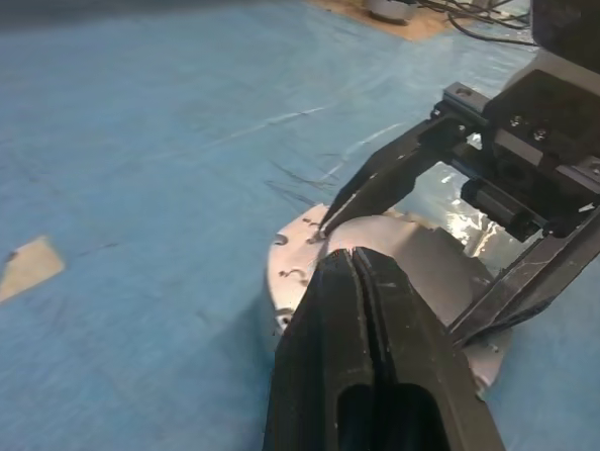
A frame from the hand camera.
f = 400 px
Prompt: Point [537, 242] vs point [360, 48]: is the first one nearer the camera? Write 1 for yes and 0 for no.
Response: 1

Prompt: For my depth test, please say which of point [446, 300] and point [15, 306] is the farther object.
Response: Point [15, 306]

Prompt: Find the distance between point [164, 358] and point [15, 306].
Response: 6.5 cm

Prompt: Point [164, 358] is how far from the camera?
Response: 15.3 cm

